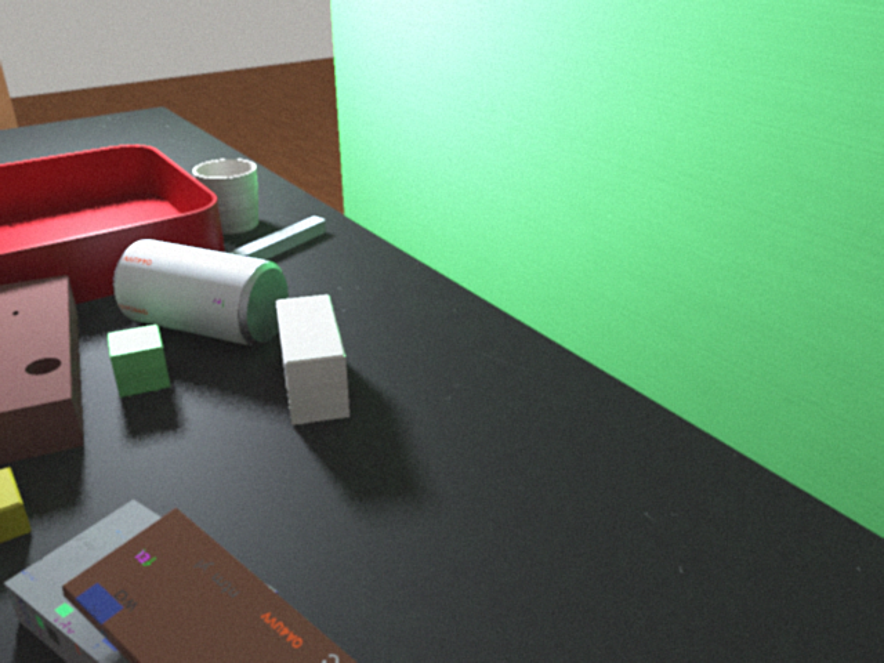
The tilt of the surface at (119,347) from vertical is 89 deg.
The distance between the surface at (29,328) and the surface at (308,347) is 215 mm.
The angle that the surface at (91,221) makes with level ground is 0 deg.
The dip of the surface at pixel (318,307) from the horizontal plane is 0 deg.
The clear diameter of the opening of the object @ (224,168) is 59 mm.
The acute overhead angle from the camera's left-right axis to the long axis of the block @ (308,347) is 76 deg.
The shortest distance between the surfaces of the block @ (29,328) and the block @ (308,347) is 131 mm.
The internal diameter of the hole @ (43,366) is 22 mm.
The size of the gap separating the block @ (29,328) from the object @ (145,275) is 33 mm.
